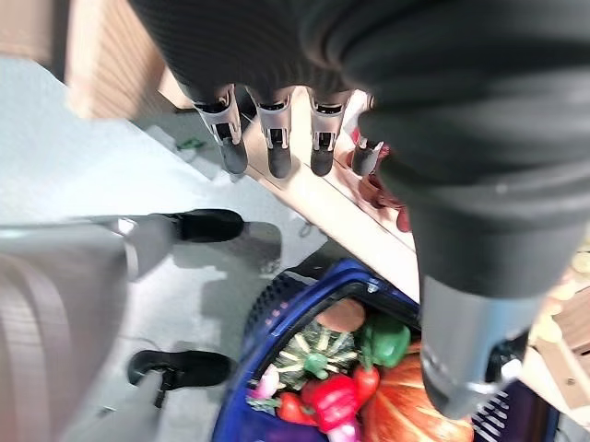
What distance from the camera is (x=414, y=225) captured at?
61 mm

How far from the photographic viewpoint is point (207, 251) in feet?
1.973

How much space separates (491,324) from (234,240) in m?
0.579

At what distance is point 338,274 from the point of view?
296mm

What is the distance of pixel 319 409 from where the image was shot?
42.5cm

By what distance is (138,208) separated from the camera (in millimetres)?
565

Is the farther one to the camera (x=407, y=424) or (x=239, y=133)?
(x=407, y=424)

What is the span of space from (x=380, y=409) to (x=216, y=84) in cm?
48.0

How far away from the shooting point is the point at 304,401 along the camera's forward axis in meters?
0.440

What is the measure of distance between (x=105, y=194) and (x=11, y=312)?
19.26 inches

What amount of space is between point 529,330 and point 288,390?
46.2 cm

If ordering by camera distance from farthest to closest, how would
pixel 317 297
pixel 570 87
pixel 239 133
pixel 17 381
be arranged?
pixel 317 297 > pixel 239 133 > pixel 17 381 > pixel 570 87

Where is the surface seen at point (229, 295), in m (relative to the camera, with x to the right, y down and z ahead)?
(-0.156, 0.126, 0.622)

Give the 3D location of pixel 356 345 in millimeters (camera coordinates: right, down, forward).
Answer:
(88, 174, 460)

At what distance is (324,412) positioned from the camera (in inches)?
16.70

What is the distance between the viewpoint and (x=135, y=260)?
280 millimetres

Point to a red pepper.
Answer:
[324,397]

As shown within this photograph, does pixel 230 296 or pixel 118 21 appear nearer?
pixel 118 21
